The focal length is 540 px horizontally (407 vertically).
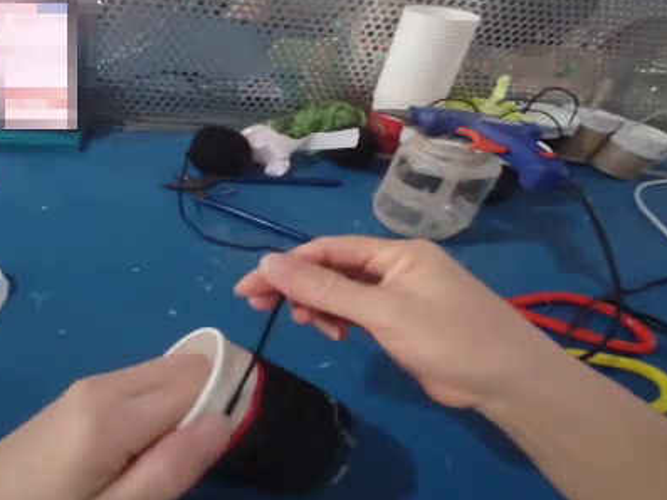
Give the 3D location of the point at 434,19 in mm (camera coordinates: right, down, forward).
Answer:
(93, -287, 499)

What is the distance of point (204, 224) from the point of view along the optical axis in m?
0.440

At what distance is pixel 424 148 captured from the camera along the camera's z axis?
418 millimetres

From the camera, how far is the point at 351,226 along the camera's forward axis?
1.588 feet

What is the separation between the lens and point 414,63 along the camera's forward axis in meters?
0.520

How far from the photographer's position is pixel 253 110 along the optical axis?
0.629 meters

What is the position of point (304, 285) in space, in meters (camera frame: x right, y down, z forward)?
(-0.012, 0.018, 0.211)

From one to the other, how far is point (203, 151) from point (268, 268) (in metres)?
0.328

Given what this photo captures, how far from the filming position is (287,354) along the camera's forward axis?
0.341 m

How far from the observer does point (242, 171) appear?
51.4cm

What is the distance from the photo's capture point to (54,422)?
183 mm

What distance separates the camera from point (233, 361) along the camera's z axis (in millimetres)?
210

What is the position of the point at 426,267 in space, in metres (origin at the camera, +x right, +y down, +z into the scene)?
(0.035, 0.008, 0.219)

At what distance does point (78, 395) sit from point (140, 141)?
1.430 feet
